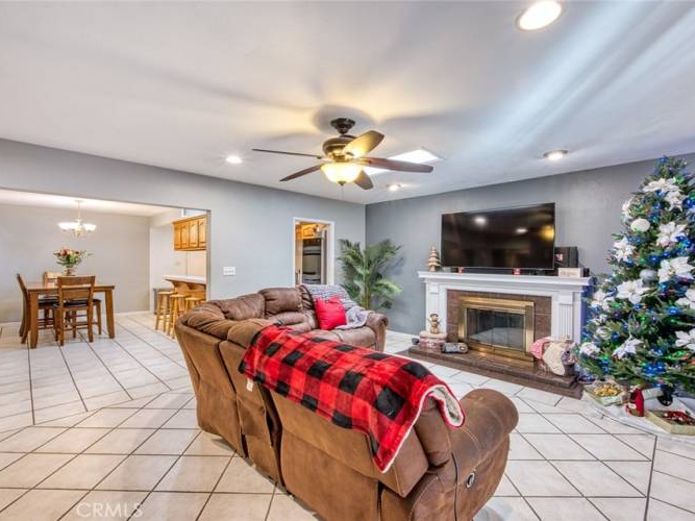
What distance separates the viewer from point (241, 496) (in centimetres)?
189

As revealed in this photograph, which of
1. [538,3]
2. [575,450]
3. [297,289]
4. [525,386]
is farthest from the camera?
[297,289]

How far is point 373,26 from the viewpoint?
64.0 inches

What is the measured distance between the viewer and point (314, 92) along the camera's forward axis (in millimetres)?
2221

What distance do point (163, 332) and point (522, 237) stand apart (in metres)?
5.86

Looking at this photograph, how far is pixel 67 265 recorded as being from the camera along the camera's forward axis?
5850 mm

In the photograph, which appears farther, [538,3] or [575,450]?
[575,450]

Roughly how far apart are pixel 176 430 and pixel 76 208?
6.74 m

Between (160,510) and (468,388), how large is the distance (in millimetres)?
2938

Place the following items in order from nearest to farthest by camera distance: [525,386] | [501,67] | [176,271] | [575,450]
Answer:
[501,67] → [575,450] → [525,386] → [176,271]

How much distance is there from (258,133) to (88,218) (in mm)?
6644

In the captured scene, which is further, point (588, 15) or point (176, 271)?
point (176, 271)

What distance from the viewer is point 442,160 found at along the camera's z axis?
3.76m

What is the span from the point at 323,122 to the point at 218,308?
6.21 ft

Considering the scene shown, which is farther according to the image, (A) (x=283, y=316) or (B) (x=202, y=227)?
(B) (x=202, y=227)

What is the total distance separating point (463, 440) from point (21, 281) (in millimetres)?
6777

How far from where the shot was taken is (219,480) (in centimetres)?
202

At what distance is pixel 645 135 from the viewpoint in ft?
9.98

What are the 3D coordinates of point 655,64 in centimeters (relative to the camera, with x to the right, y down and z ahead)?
(170, -108, 195)

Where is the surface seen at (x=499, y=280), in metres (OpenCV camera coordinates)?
(2.00, 0.27, 4.59)

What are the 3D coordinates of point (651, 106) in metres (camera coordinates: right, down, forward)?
(2.12, -1.08, 2.47)

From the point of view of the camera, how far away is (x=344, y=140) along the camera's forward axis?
249 cm

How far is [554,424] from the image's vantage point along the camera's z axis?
2838mm
